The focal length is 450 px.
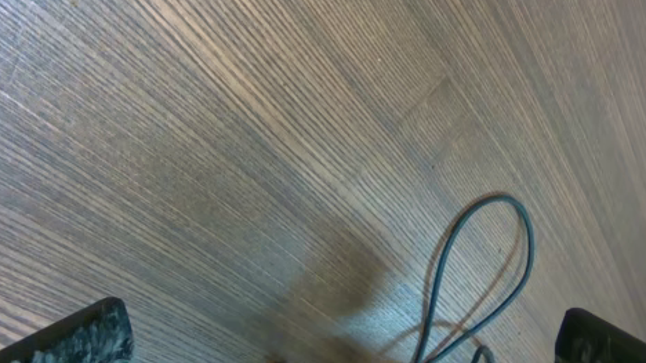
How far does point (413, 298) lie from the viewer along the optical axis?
29.0cm

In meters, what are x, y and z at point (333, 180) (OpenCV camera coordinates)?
(0.006, -0.001, 0.237)

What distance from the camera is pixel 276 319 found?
246mm

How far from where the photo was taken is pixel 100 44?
17.4cm

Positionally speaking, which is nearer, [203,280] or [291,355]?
[203,280]

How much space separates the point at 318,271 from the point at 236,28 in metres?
0.13

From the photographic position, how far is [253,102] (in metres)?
0.21

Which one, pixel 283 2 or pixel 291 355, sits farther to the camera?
pixel 291 355

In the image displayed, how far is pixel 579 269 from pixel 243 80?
333 mm

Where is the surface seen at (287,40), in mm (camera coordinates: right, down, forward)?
(-16, -65, 206)

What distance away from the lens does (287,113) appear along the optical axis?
21.6 centimetres

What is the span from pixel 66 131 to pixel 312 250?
0.13 m

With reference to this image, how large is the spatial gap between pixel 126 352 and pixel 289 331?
161 mm

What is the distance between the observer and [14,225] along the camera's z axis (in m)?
0.18

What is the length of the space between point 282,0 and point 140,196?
0.348 feet

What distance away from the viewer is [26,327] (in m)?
0.19

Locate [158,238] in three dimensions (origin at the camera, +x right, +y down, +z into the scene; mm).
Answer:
(-73, 25, 205)

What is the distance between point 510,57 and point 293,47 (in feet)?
0.48

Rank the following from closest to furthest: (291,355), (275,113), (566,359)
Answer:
(566,359)
(275,113)
(291,355)

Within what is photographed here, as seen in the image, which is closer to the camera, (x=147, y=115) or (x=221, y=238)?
(x=147, y=115)

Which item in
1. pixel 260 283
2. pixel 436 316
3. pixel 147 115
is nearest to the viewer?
pixel 147 115

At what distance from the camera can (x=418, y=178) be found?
26.4 centimetres

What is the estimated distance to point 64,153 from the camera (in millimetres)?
179
